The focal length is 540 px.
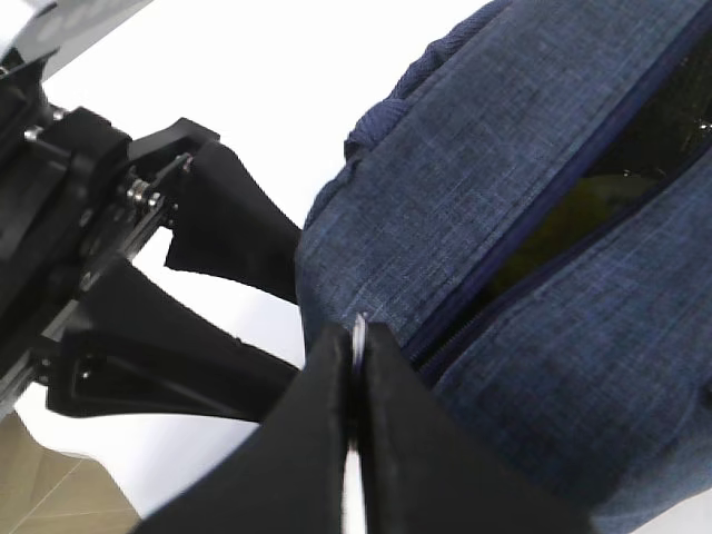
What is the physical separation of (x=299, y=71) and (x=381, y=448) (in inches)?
21.56

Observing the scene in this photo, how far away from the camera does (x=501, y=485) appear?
64 millimetres

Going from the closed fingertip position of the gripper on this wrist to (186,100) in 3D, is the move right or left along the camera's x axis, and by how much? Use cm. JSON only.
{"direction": "left", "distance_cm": 18.5}

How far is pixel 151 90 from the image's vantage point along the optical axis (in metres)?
0.623

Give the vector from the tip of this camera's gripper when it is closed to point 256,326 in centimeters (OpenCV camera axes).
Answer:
(-7.3, 3.2, 27.3)

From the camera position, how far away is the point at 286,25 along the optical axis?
2.097ft

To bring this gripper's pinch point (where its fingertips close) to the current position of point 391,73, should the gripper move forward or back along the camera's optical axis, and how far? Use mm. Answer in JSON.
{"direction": "forward", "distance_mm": 415}

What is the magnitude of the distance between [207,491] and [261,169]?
0.448 meters

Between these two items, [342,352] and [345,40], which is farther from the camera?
[345,40]

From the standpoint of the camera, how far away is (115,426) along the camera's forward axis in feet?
1.232

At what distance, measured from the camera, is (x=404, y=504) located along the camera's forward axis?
2.37 inches

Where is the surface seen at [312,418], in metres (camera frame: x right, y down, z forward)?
(-0.007, 0.025, 0.081)

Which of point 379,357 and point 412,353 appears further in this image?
point 412,353

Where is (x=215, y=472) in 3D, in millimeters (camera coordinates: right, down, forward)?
(-18, 28, 68)

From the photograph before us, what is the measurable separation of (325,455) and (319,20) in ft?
2.050

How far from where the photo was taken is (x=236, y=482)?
0.065m

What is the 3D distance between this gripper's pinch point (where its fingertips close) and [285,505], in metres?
0.062

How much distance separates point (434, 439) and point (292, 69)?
0.556 m

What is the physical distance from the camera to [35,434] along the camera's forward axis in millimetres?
388

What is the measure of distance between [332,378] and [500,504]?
3.8 cm

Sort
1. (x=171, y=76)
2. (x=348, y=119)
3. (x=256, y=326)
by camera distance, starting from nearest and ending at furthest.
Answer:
(x=256, y=326) → (x=348, y=119) → (x=171, y=76)

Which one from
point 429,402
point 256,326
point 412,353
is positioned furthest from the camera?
point 256,326

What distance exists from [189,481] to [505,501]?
1.070 ft

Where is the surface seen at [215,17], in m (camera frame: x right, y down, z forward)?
(-0.180, -0.288, 0.689)

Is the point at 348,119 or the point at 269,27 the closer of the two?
the point at 348,119

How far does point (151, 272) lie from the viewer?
0.452 metres

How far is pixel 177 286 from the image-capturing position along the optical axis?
1.428 ft
